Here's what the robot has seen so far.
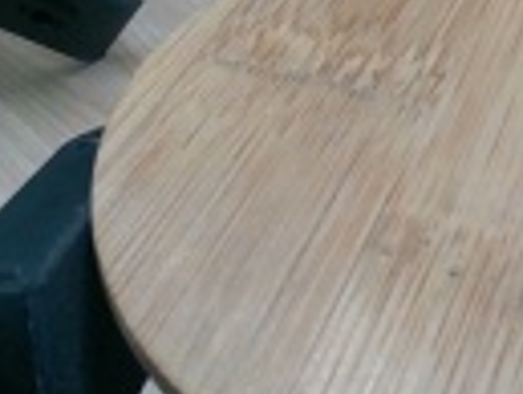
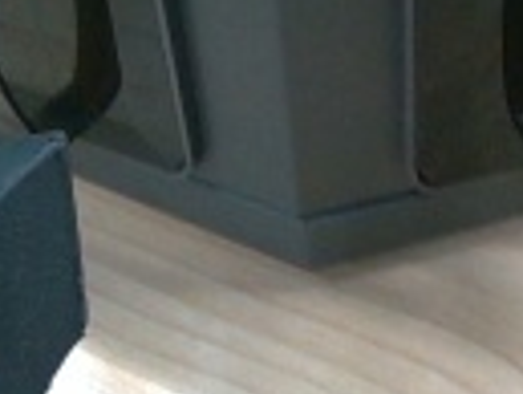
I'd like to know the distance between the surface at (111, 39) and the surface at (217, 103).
2.6 centimeters
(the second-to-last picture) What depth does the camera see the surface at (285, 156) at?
7.5 centimeters
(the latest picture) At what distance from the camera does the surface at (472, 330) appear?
20.5 centimeters
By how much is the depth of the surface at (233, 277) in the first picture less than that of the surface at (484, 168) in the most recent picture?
13.0 centimeters
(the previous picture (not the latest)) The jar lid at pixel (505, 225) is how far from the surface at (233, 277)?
2.1 centimeters
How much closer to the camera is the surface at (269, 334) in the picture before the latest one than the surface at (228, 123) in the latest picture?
12.5 centimeters
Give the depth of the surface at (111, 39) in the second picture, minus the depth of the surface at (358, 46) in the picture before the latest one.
10.5 centimeters
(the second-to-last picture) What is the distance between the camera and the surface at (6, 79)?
22.4 centimeters
